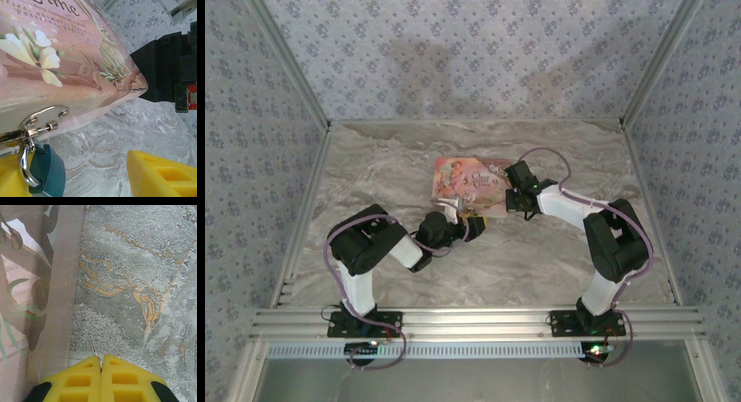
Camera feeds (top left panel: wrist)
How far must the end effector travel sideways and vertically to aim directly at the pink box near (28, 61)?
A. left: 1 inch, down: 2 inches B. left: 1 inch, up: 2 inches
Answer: B
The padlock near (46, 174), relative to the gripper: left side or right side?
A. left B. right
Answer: A
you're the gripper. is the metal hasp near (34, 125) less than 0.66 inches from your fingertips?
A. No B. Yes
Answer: A
